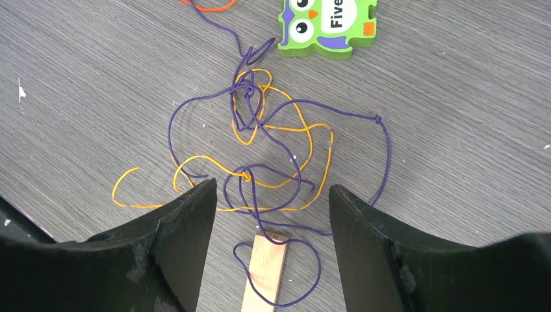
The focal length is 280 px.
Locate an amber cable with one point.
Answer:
(195, 158)

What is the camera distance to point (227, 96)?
0.766 ft

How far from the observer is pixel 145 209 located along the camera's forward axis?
0.249 m

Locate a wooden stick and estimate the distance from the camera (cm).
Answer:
(265, 276), 21.3 cm

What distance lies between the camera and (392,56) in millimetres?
208

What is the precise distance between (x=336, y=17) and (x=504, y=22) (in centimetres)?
11.6

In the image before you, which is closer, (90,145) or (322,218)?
(322,218)

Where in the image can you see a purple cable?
(247, 91)

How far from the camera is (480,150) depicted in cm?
19.7

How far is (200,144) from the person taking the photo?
238 mm

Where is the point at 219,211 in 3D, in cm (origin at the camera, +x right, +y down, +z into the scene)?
(-4.8, 4.6, 23.5)

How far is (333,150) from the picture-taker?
0.711ft

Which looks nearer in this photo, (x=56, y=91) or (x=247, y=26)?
(x=247, y=26)

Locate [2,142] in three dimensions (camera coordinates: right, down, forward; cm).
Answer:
(-27.5, -1.4, 28.0)

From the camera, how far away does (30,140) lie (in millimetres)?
273

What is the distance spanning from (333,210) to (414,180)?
10.1 centimetres

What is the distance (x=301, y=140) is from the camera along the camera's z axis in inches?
8.72

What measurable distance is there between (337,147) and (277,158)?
0.048 metres

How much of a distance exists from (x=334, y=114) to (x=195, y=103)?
0.381 feet
